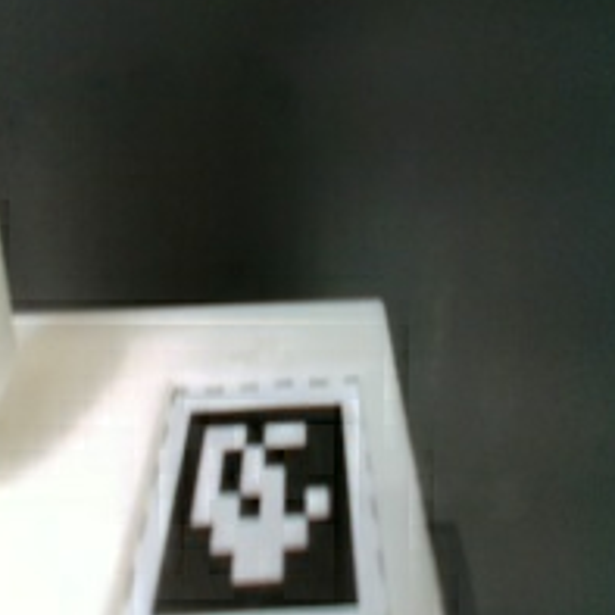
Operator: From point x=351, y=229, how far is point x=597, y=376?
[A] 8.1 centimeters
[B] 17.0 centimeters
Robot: A
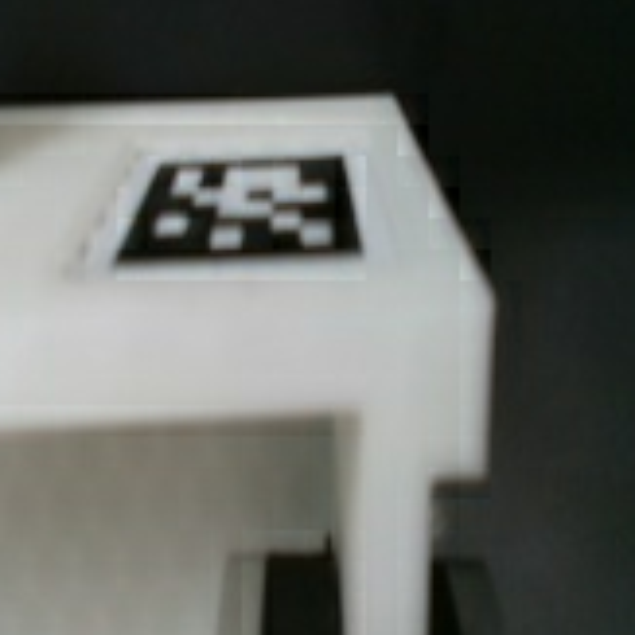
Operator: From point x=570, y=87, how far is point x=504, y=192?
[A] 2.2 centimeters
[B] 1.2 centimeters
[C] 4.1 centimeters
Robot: B
